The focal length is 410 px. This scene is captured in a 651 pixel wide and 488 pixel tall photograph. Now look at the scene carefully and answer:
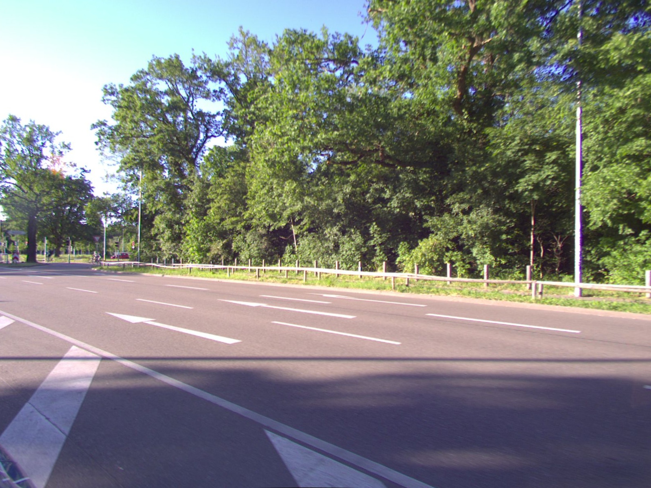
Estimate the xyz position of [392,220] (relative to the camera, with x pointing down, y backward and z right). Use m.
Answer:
(-1.34, -23.89, 3.92)

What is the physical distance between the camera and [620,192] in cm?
1306

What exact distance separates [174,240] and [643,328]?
42736 millimetres

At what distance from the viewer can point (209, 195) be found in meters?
36.6

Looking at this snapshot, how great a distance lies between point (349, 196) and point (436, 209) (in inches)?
208

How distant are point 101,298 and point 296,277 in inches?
373

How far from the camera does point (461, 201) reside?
1966 centimetres

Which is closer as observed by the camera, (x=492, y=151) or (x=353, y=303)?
(x=353, y=303)

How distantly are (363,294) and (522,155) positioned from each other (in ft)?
28.3

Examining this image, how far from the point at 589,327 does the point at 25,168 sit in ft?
182

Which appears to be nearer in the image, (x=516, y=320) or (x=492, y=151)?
(x=516, y=320)

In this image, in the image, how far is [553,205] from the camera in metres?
24.1

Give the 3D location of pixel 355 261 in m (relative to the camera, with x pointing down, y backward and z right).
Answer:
(0.93, -22.56, 1.67)

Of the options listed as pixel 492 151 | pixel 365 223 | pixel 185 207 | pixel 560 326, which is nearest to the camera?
pixel 560 326

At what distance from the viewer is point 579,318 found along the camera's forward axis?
9.74 metres

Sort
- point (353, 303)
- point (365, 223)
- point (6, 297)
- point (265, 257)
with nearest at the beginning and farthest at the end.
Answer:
point (353, 303) → point (6, 297) → point (365, 223) → point (265, 257)

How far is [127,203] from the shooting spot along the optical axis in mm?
47654

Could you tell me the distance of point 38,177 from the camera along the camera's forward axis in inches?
1787

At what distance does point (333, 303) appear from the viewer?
460 inches

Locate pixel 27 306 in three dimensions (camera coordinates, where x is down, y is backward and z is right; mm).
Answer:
(1650, -10780, -8146)

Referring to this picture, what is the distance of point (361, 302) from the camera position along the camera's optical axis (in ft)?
39.6

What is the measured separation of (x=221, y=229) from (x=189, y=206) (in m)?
4.44

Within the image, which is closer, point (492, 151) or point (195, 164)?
point (492, 151)
